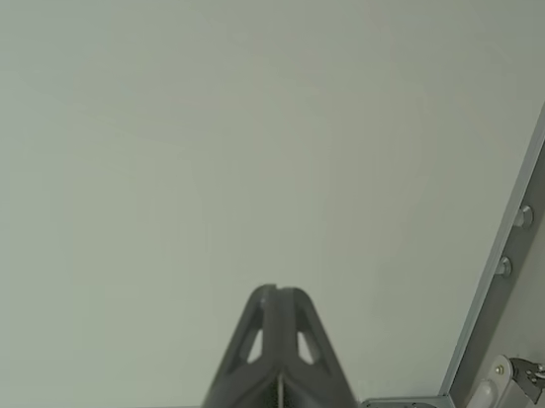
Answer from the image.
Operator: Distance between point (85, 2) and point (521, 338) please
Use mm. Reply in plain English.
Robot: Going straight from point (85, 2) to point (521, 338) covers 778mm.
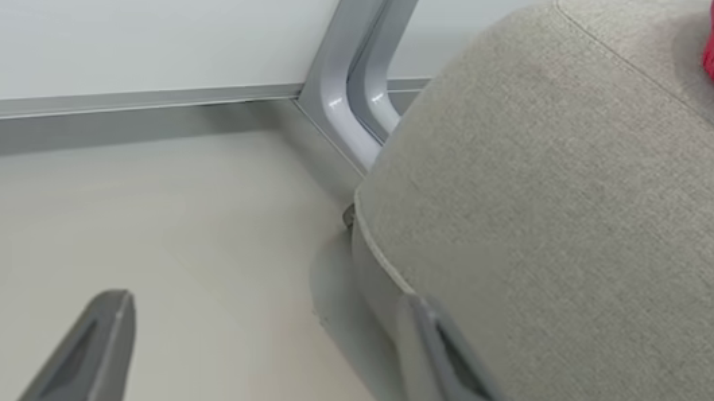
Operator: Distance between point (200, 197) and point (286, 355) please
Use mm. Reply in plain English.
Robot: Going straight from point (200, 197) to point (286, 355) covers 188mm.
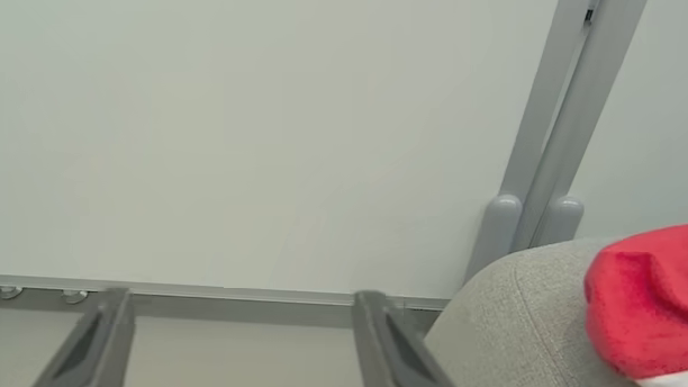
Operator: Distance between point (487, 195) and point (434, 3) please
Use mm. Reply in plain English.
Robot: Going straight from point (487, 195) to point (434, 3) covers 218mm.
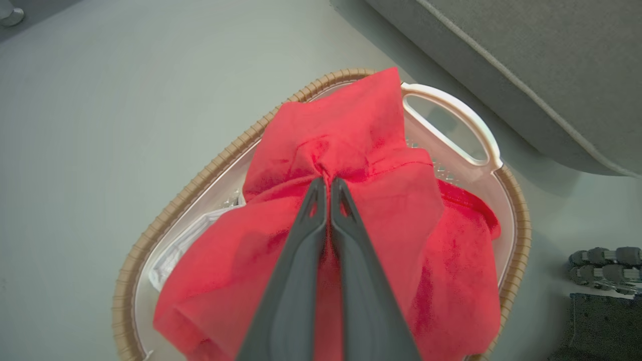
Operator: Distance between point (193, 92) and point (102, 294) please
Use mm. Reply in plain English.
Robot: Going straight from point (193, 92) to point (102, 294) covers 260mm.
